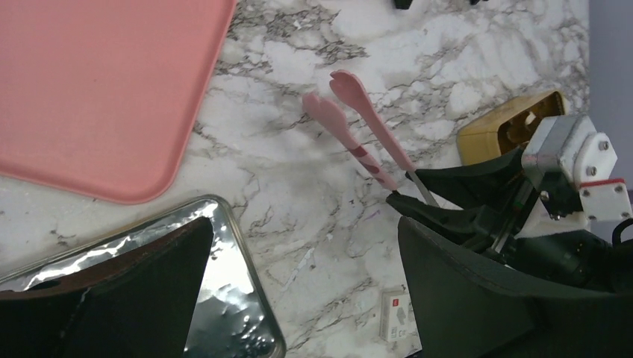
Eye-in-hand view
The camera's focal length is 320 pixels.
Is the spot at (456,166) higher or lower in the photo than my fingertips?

higher

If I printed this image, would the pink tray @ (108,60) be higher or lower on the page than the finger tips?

higher

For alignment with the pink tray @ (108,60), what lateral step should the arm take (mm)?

154 millimetres left

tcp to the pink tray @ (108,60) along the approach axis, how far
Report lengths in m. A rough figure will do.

0.15 metres

